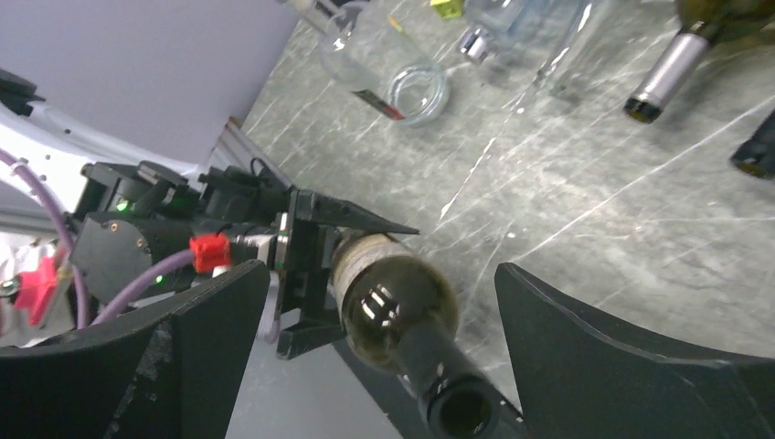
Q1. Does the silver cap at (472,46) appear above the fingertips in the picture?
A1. yes

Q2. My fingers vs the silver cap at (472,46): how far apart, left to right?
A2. right 9.0 centimeters

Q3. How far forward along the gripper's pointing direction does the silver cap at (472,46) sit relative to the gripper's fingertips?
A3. approx. 34.4 centimeters

